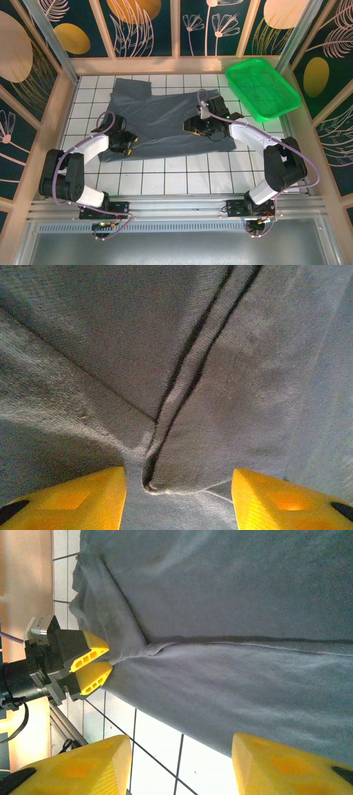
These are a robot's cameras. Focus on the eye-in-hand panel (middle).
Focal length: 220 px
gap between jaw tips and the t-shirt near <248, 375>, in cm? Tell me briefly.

From the end effector fingertips to the t-shirt near <248, 375> it is 5.8 centimetres.

